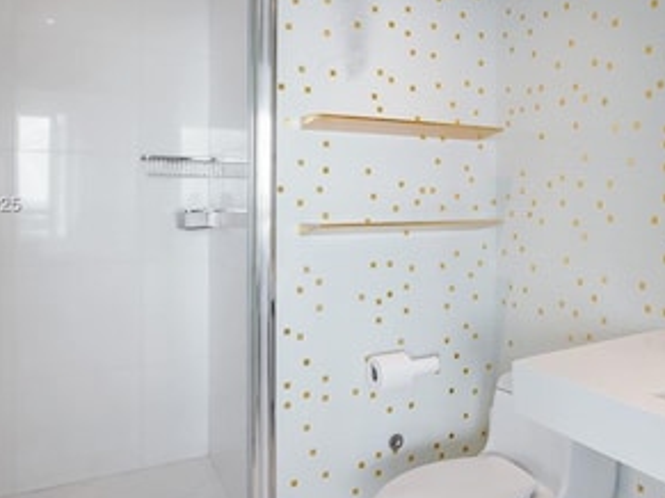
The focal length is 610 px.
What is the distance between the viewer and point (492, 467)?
196 centimetres

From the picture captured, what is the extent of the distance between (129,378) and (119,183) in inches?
35.0

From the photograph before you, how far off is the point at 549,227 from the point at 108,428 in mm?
2172

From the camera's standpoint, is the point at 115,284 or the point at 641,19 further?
the point at 115,284

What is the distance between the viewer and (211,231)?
3118mm

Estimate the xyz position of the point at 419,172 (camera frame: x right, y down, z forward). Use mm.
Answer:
(350, -300, 2339)

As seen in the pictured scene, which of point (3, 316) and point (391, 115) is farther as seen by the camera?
point (3, 316)

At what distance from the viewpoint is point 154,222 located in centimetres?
309

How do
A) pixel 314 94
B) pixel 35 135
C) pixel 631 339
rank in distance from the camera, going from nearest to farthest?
1. pixel 631 339
2. pixel 314 94
3. pixel 35 135

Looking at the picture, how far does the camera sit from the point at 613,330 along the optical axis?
6.26 feet

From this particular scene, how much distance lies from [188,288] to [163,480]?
33.6 inches

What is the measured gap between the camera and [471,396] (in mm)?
2505

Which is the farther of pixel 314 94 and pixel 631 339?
pixel 314 94

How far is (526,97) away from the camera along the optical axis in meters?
2.27

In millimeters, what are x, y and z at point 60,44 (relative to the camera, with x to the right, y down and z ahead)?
(-1127, -895, 2884)

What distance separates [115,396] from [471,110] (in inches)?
80.8

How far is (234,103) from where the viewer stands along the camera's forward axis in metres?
2.58

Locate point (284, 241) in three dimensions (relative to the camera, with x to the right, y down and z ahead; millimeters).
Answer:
(-140, -34, 2168)

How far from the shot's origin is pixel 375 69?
223cm

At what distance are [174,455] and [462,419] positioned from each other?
1.47m

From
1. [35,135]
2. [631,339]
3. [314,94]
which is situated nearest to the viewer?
[631,339]

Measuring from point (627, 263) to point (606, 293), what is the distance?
0.14 metres

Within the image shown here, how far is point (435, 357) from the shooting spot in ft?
7.34
